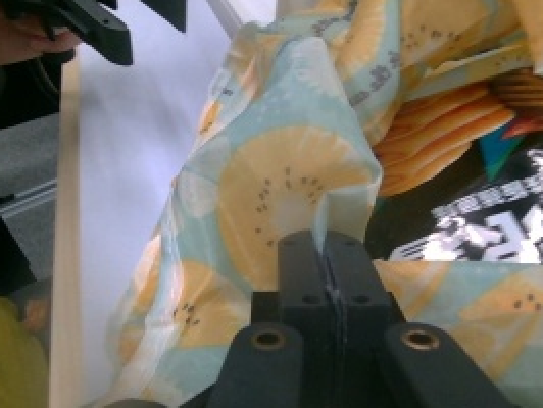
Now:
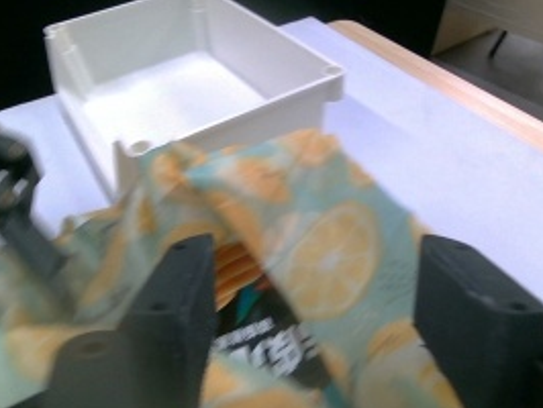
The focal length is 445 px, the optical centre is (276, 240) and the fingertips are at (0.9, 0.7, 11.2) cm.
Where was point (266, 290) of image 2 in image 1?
[531, 132]
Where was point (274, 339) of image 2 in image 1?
out of view
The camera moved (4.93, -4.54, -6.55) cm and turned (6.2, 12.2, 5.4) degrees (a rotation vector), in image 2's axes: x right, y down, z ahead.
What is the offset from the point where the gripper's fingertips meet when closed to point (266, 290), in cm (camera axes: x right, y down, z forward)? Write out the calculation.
Same point in image 1: (531, 132)
Lens distortion: small
With the camera's turn undone = (531, 132) rotated by (-6.2, -12.2, -5.4) degrees = (406, 172)
Disparity in x = 406 - 266 = 140 px
Pixels from centre = 406 - 276 = 130 px
Depth = (focal length * move right - pixels from centre * move ahead) / disparity = (445 * 4.93 - 130 * (-6.55)) / 140 = (2193.85 - (-851.5)) / 140 = 3045.35 / 140 = 21.8 cm
Right of the camera = (x - centre x) * depth / focal length = (266 - 276) * 21.8 / 445 = -0.5 cm
Down from the camera = (y - centre y) * depth / focal length = (290 - 240) * 21.8 / 445 = 2.4 cm
From the fingertips = (right, down, depth) - fingertips = (-0.5, 2.4, 21.8) - (0.9, 0.7, 11.2) = (-1.4, 1.7, 10.6) cm
Between the fingers? no
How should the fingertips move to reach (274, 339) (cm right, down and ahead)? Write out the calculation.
Same point in image 1: out of view, so can't triangulate
Estimated depth ≈ 20.4 cm
Right of the camera = (x - centre x) * depth / focal length = (274 - 276) * 20.4 / 445 = -0.1 cm
Down from the camera = (y - centre y) * depth / focal length = (339 - 240) * 20.4 / 445 = 4.5 cm
From the fingertips = (right, down, depth) - fingertips = (-0.1, 4.5, 20.4) - (0.9, 0.7, 11.2) = (-1.0, 3.8, 9.2) cm
Between the fingers? no
